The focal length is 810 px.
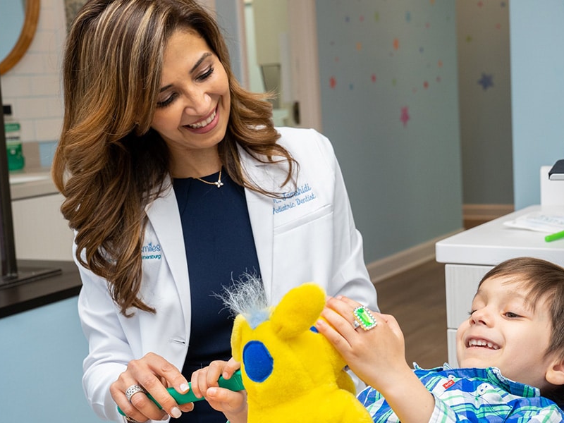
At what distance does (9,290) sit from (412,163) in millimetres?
3515

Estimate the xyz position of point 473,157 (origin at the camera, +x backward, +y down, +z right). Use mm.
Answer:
(-6476, -439, 1556)

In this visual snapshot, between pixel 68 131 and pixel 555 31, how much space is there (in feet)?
4.79

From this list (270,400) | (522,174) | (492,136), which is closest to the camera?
(270,400)

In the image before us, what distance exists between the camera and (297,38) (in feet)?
14.6

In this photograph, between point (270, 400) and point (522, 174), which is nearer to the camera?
point (270, 400)

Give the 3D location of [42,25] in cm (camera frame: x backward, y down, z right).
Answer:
(-357, -80, -103)

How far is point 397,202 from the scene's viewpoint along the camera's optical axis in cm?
512

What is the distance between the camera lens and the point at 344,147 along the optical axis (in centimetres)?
465

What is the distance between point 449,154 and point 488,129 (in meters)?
0.81

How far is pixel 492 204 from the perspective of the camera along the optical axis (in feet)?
21.3

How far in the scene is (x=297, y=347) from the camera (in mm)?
814

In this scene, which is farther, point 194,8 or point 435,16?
point 435,16

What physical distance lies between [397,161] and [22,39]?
8.19 feet

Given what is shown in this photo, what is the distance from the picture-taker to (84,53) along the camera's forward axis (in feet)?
4.15

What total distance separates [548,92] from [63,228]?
180 cm

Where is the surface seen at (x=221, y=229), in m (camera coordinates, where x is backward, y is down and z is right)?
(-1.37, 0.03, -0.10)

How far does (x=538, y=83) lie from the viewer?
2.25 meters

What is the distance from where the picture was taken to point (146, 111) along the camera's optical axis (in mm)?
1197

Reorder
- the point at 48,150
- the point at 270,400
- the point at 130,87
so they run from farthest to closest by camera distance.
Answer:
the point at 48,150, the point at 130,87, the point at 270,400

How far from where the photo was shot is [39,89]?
3.47 m

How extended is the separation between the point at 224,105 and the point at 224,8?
1892 mm

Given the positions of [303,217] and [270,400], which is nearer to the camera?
[270,400]
